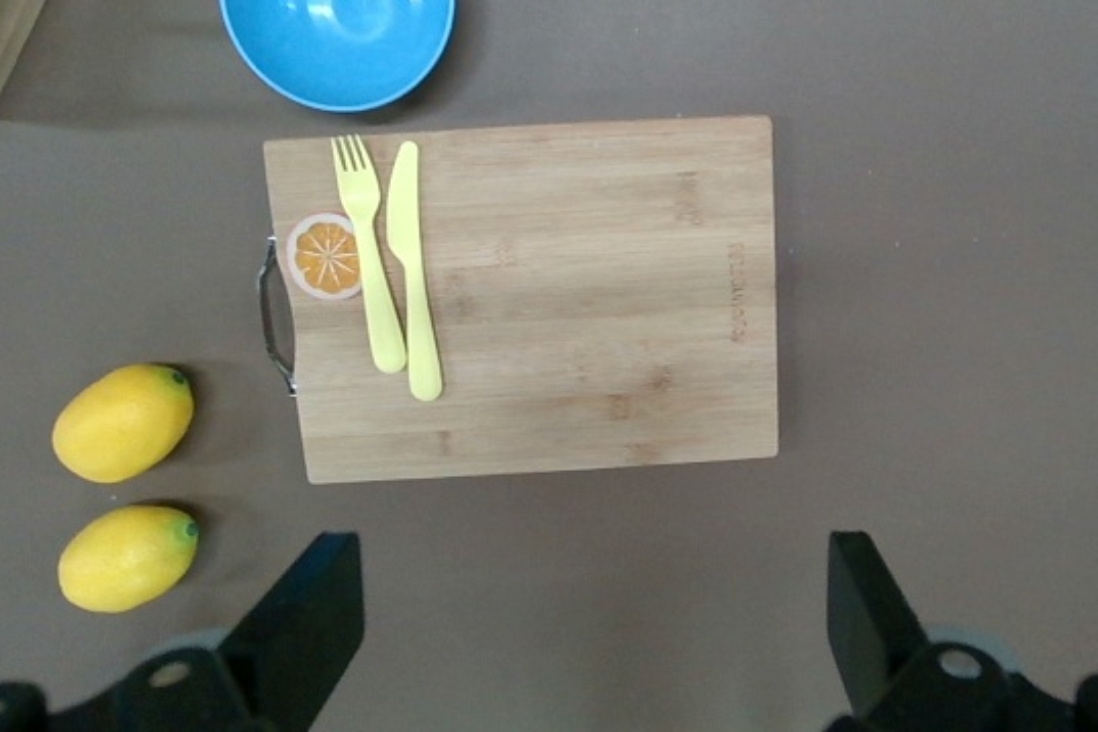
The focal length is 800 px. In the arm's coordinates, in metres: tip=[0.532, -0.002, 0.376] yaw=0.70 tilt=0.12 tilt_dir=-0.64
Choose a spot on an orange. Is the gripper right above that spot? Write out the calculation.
Orange: at (319, 246)
Spot straight below the gripper: (615, 231)
Offset right in the image ~ -0.193 m
Offset up in the image ~ -0.004 m
Image right, in the arm's axes = (cos(yaw), sin(yaw)) = (cos(0.70), sin(0.70)) = (0.765, 0.644)
Image up, in the arm's axes = (-sin(yaw), cos(yaw)) = (-0.644, 0.765)
Move = offset right * image right + offset up * image up = -0.193 * (0.765, 0.644) + (-0.004) * (-0.644, 0.765) = (-0.145, -0.127) m
Target = tip + move = (0.532, -0.002) + (-0.145, -0.127) = (0.387, -0.129) m
Length of the move = sqrt((-0.145)**2 + (-0.127)**2) = 0.193 m
Lined up (within 0.02 m)? 0.193 >= 0.02, so no
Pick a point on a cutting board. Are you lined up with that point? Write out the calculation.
Cutting board: at (602, 252)
Spot straight below the gripper: (615, 231)
Offset right in the image ~ -0.009 m
Offset up in the image ~ -0.014 m
Image right, in the arm's axes = (cos(yaw), sin(yaw)) = (cos(0.70), sin(0.70)) = (0.765, 0.644)
Image up, in the arm's axes = (-sin(yaw), cos(yaw)) = (-0.644, 0.765)
Move = offset right * image right + offset up * image up = -0.009 * (0.765, 0.644) + (-0.014) * (-0.644, 0.765) = (0.002, -0.017) m
Target = tip + move = (0.532, -0.002) + (0.002, -0.017) = (0.534, -0.019) m
Length of the move = sqrt(0.002**2 + (-0.017)**2) = 0.017 m
Lined up (within 0.02 m)? 0.017 < 0.02, so yes
